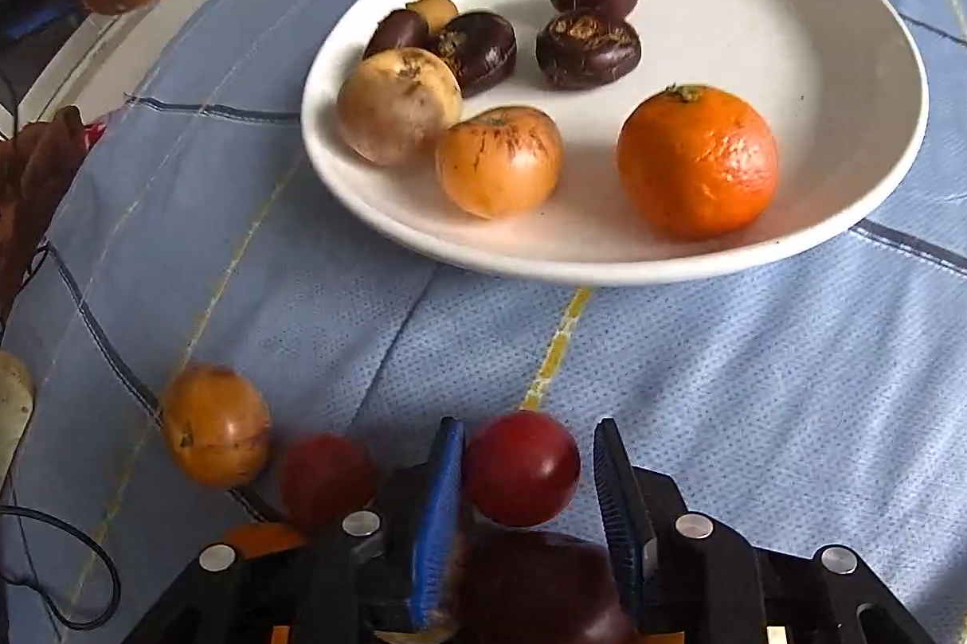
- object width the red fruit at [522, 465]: 2.9 centimetres
